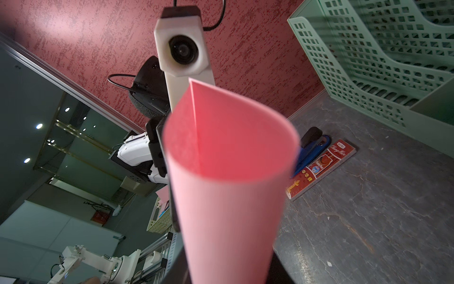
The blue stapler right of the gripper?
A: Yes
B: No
A

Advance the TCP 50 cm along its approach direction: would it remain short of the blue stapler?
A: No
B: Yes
A

